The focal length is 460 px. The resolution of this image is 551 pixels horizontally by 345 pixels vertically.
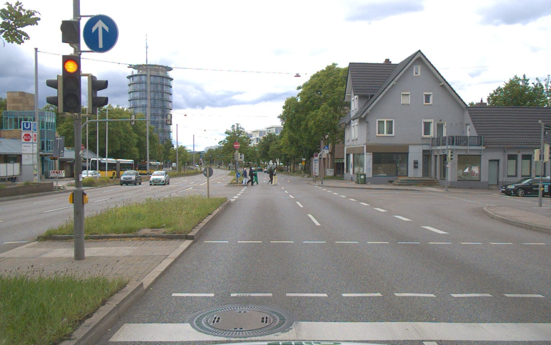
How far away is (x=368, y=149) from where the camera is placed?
43788 mm

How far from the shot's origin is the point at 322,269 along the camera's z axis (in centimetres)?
732

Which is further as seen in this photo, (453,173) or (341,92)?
(341,92)

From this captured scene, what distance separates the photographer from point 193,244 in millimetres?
9364

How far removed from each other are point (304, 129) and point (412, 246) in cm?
5204

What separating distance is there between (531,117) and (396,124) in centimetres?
1223

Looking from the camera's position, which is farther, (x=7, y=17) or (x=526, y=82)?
(x=526, y=82)

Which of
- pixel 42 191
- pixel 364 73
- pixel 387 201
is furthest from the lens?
pixel 364 73

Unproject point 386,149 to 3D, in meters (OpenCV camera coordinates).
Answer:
(10.04, -1.81, 43.89)

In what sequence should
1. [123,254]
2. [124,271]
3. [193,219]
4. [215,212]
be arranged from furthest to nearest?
[215,212]
[193,219]
[123,254]
[124,271]

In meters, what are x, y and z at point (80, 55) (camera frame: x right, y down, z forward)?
(-3.21, -1.75, 7.47)

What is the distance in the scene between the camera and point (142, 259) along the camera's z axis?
7.61 metres

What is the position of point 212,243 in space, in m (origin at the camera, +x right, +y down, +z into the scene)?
(-1.39, 1.45, 9.56)

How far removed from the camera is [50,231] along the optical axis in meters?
11.4

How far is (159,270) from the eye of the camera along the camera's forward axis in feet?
22.3

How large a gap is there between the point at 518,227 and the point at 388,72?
122 feet

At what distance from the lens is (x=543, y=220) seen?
44.9ft

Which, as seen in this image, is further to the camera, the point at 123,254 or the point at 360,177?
the point at 360,177

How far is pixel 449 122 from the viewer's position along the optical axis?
145ft

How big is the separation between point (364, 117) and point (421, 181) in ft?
25.6

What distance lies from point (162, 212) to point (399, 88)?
115 ft

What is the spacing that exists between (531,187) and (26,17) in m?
37.3

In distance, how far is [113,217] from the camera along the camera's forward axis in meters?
11.2
